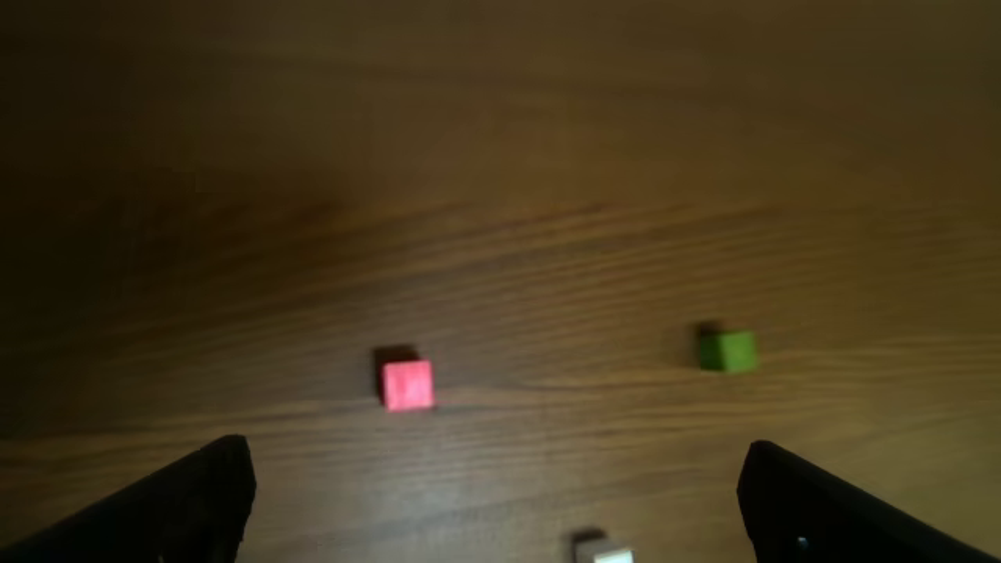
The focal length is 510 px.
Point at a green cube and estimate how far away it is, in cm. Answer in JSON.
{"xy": [728, 349], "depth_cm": 35.8}
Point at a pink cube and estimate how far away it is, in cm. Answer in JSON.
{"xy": [409, 382], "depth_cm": 28.9}
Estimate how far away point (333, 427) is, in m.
0.293
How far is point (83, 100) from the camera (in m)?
0.280
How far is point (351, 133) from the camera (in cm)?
32.2
